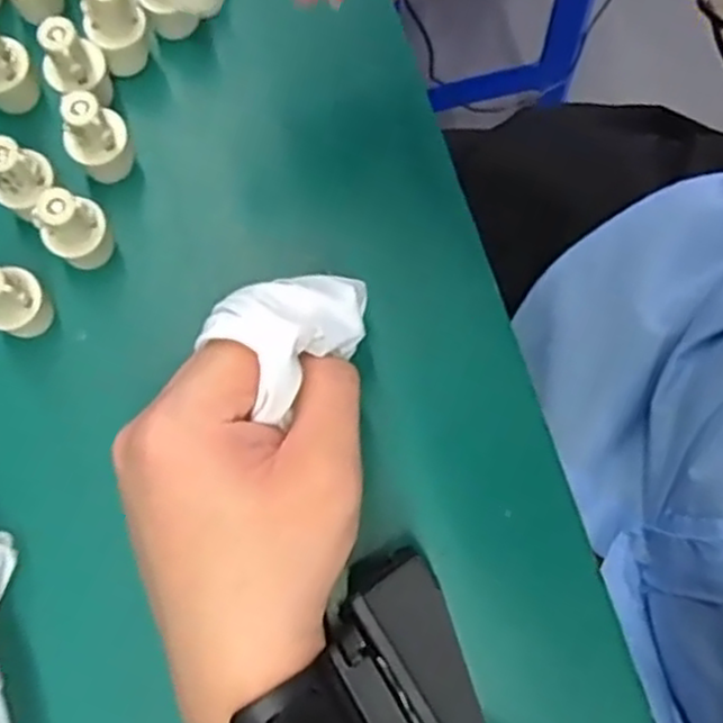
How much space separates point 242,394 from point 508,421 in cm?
11.8

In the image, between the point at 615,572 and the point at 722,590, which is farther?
the point at 615,572

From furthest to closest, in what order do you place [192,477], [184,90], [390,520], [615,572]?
[615,572] → [184,90] → [390,520] → [192,477]

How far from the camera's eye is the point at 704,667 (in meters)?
0.341

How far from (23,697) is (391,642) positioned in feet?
0.437

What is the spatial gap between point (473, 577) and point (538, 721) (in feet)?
0.179

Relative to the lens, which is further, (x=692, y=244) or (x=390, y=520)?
(x=692, y=244)

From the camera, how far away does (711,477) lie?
0.342 meters

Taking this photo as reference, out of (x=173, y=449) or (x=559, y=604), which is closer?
(x=173, y=449)

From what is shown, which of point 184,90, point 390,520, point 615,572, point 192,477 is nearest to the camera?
point 192,477

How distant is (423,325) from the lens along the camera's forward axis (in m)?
0.318

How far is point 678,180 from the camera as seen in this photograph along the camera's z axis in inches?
16.66

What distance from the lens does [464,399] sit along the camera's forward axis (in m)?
0.312

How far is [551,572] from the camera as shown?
304 mm

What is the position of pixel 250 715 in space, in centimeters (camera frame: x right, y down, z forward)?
(-3.2, 10.2, 22.8)

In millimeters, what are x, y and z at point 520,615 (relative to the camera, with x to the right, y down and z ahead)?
(59, 94, 300)

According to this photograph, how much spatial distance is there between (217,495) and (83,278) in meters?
0.132

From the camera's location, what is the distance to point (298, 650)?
23.8 centimetres

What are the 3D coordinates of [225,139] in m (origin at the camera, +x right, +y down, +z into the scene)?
(-0.057, -0.093, 0.333)

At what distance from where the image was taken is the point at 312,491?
0.776 feet

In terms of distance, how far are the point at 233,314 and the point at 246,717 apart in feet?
0.388

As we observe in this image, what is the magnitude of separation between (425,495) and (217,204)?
0.145m

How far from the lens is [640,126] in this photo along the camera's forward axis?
47.4cm
